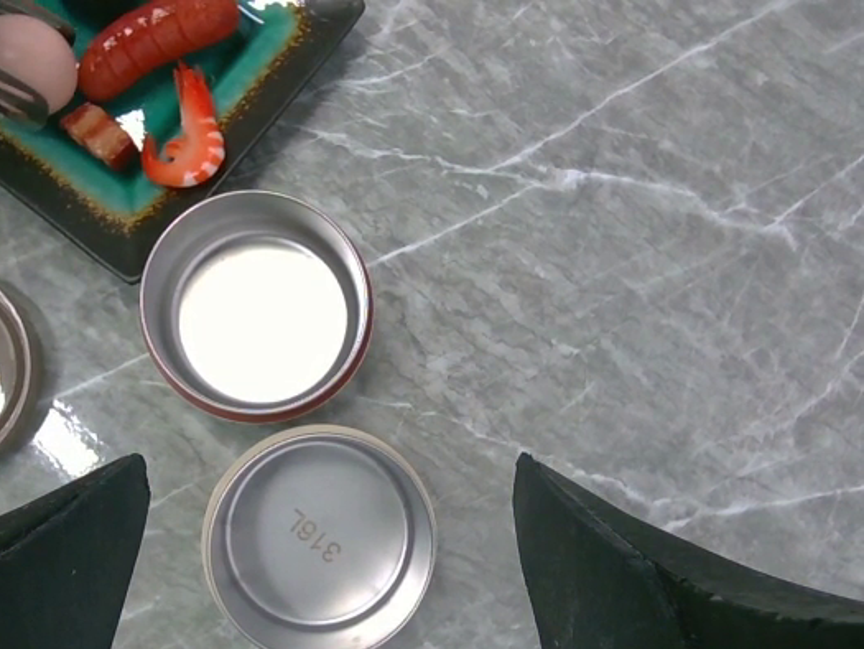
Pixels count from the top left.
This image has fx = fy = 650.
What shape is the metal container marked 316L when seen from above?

Round, like a circle

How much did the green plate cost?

I can't tell the plate's price from a photo.

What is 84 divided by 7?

It is 12

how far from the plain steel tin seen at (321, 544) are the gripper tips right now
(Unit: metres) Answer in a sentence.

The separation between the fingertips and the plain steel tin seen at (321, 544) measures 0.216 metres.

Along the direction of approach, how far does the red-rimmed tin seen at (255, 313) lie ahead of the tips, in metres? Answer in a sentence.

The forward offset of the red-rimmed tin seen at (255, 313) from the gripper's fingertips along the gripper's axis is 0.181 metres.

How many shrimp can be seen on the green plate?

There is one shrimp on the plate.

